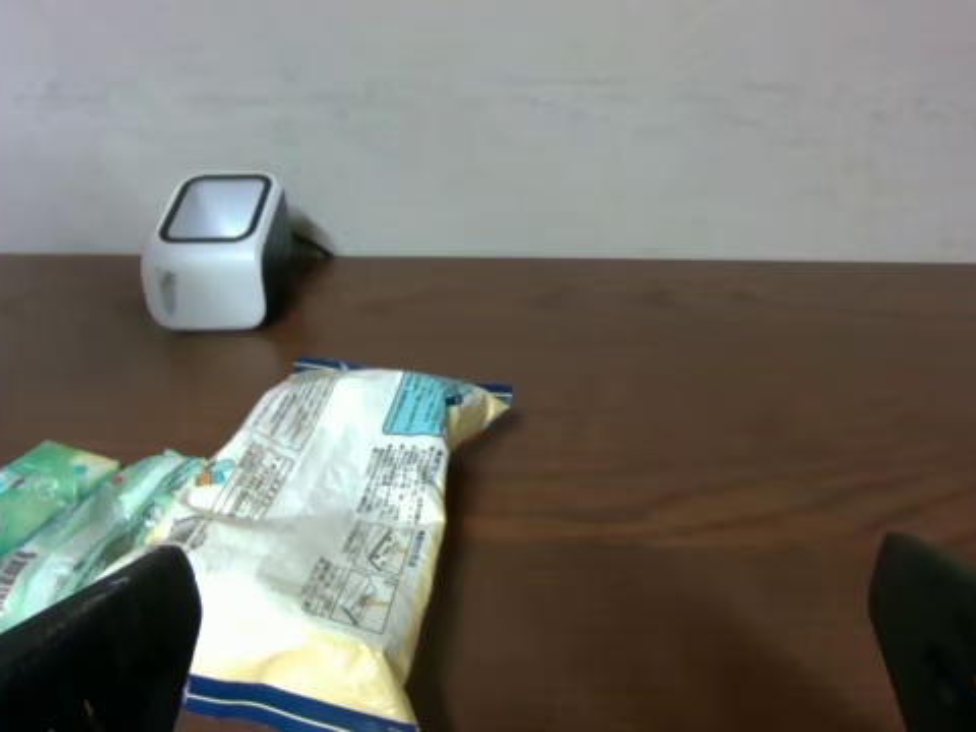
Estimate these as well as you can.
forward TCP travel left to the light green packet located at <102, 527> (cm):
15.0
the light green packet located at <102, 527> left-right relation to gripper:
left
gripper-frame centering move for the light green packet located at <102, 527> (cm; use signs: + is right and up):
(-17.9, -10.7)
